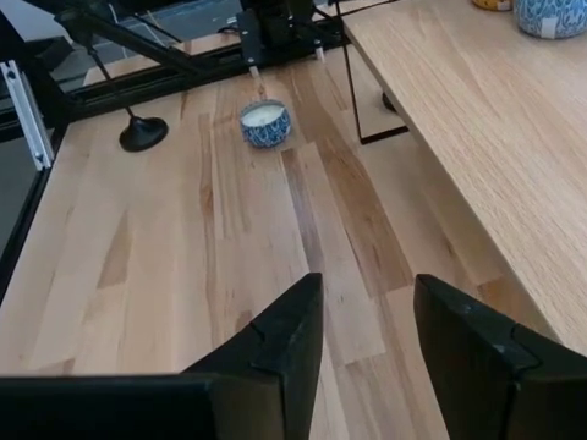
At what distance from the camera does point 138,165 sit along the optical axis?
55.0 cm

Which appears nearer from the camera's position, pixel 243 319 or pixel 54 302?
pixel 243 319

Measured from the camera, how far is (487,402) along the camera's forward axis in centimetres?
6.3

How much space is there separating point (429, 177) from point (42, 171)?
532mm

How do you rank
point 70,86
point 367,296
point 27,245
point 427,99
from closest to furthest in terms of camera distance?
point 427,99 → point 367,296 → point 27,245 → point 70,86

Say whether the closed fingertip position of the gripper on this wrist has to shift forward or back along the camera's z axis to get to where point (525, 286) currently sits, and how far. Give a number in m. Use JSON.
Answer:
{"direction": "forward", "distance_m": 0.052}

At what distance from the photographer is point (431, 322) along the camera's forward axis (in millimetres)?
88

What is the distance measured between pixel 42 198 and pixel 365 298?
1.498 feet

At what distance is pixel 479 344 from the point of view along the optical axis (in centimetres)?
6.5

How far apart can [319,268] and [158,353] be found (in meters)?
0.158

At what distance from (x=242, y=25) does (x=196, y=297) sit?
523 millimetres

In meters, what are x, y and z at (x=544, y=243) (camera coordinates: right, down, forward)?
(0.114, 0.011, 0.168)

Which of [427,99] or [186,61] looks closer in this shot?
[427,99]

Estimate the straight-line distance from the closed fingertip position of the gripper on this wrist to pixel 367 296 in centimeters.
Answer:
23.9

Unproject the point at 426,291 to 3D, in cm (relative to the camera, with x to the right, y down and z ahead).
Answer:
(3.1, 1.7, 9.0)

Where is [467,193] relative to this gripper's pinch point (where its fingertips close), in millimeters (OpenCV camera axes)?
(68, -33, 91)

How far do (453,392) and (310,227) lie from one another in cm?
33.0

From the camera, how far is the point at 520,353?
0.059m

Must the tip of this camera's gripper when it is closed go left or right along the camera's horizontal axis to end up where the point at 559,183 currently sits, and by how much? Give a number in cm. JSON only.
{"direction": "right", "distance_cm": 11.2}

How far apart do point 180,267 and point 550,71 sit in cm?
36.1

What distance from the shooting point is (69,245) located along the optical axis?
0.478 metres

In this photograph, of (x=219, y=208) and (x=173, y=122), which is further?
(x=173, y=122)

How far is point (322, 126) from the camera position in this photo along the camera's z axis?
51.2 cm

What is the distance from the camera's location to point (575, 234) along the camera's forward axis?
0.167 m

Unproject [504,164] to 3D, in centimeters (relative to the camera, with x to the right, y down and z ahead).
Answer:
(11.5, -3.0, 20.5)

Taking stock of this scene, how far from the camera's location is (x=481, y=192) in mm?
197

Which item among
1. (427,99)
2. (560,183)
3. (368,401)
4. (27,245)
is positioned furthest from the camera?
(27,245)
